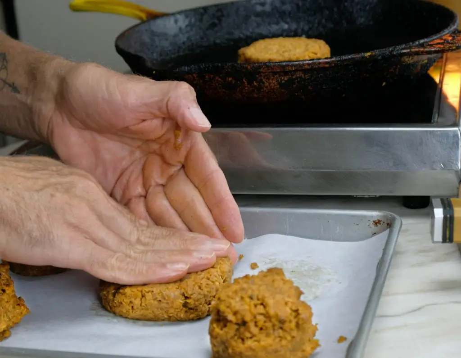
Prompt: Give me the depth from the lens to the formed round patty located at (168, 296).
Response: Maybe 60.7 centimeters.

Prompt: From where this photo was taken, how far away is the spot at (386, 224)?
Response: Around 69.0 centimeters.

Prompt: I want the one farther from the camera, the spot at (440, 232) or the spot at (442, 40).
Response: The spot at (442, 40) is deeper.

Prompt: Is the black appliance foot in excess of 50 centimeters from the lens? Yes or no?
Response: yes

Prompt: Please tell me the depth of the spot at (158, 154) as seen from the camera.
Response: 72.2 centimeters or so.

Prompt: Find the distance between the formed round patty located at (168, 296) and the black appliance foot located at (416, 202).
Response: ~24.7 centimeters

